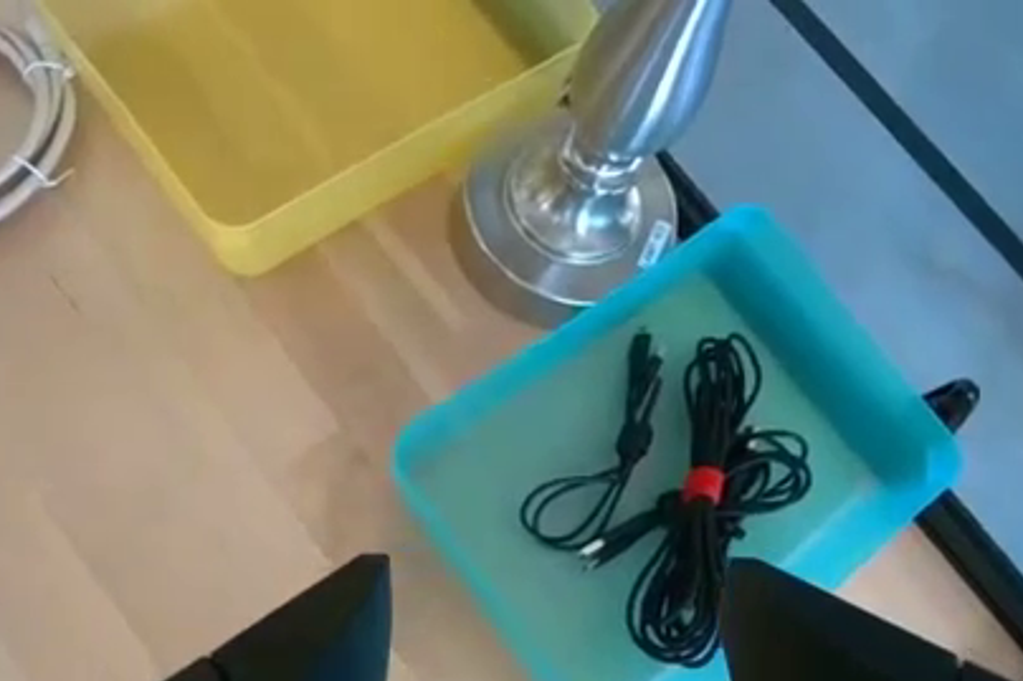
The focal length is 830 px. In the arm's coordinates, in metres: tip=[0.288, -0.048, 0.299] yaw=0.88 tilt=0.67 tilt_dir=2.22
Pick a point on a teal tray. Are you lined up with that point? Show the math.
Teal tray: at (527, 426)
Spot straight below the gripper: (393, 669)
Gap right in the image ≈ 0.070 m
Gap up in the image ≈ 0.130 m
Image right, in the arm's axes = (cos(yaw), sin(yaw)) = (cos(0.88), sin(0.88)) = (0.637, 0.771)
Image up, in the arm's axes = (-sin(yaw), cos(yaw)) = (-0.771, 0.637)
Move = gap right * image right + gap up * image up = 0.070 * (0.637, 0.771) + 0.130 * (-0.771, 0.637) = (-0.056, 0.137) m
New position = tip + move = (0.288, -0.048) + (-0.056, 0.137) = (0.232, 0.089) m
Distance to move = sqrt((-0.056)^2 + 0.137^2) = 0.148 m
Lined up (within 0.02 m)? 0.148 >= 0.02, so no
